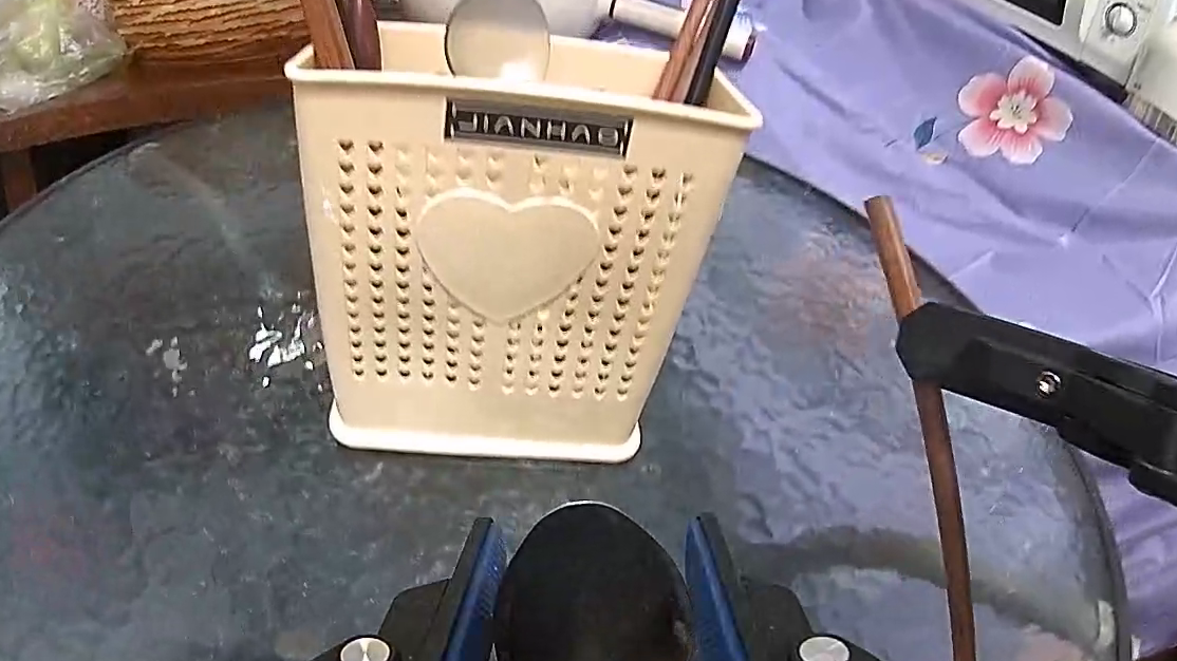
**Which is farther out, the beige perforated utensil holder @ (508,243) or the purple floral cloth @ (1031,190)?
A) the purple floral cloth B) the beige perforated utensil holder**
A)

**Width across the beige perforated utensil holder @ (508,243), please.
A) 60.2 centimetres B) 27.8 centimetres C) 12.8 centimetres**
C)

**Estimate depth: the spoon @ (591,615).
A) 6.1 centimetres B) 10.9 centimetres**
B)

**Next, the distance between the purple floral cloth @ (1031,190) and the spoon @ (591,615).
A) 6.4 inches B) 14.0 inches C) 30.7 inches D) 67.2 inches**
C)

